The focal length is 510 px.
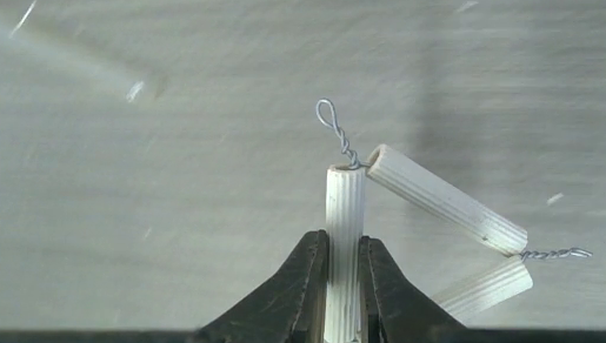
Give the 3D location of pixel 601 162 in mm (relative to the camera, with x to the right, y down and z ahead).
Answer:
(124, -4, 200)

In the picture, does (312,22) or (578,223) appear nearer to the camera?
(578,223)

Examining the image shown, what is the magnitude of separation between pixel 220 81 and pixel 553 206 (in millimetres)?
173

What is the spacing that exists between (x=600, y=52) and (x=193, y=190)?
210 millimetres

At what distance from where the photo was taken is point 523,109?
21.0 centimetres

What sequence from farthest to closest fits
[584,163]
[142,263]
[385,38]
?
1. [142,263]
2. [385,38]
3. [584,163]

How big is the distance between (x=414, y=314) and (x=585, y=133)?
15.8cm

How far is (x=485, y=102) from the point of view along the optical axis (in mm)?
216

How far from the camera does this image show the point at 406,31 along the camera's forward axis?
0.743 feet

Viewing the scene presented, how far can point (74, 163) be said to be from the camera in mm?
319

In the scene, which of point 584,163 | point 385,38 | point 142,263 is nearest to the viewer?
point 584,163

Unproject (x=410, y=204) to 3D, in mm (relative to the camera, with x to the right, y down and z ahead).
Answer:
(51, 16, 236)

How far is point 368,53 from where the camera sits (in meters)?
0.235

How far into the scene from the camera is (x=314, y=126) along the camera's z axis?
25.1 cm

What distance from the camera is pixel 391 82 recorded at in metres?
0.232

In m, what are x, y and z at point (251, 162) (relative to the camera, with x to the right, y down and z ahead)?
(-0.026, -0.004, 0.269)

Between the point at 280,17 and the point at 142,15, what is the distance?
0.268 feet

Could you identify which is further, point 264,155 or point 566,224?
point 264,155

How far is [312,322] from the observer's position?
0.284 ft

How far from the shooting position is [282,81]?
0.836ft

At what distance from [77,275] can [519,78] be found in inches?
11.19

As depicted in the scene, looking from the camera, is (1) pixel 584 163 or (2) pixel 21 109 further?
(2) pixel 21 109

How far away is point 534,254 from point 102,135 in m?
0.242
